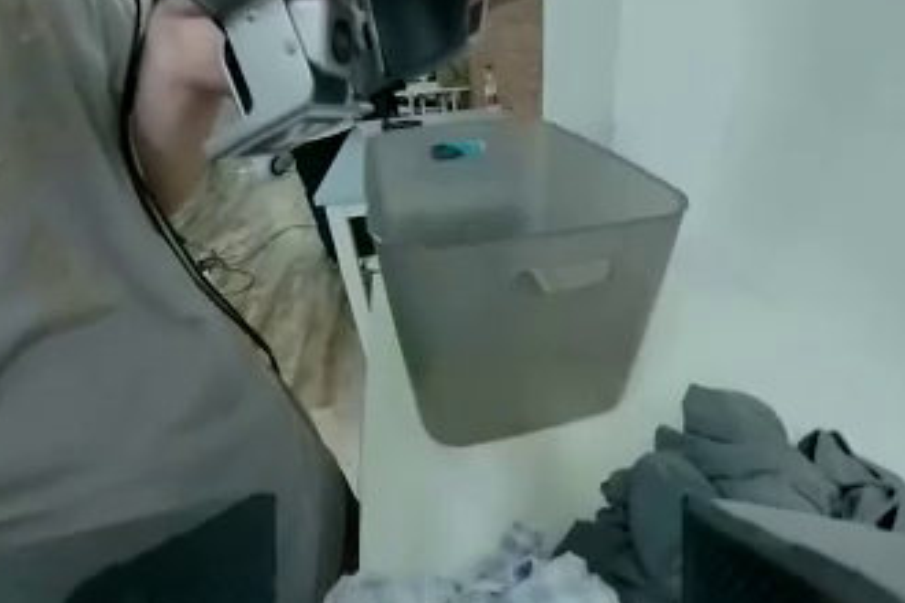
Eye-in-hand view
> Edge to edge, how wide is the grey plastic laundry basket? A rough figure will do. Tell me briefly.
I'd put it at 0.22 m.
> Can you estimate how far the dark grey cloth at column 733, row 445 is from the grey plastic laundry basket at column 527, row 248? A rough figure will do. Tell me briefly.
They're about 0.23 m apart.
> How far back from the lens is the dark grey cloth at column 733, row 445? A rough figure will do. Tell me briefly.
The dark grey cloth at column 733, row 445 sits about 0.29 m away.
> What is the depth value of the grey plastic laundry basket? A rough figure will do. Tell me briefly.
It's roughly 0.27 m from the lens.
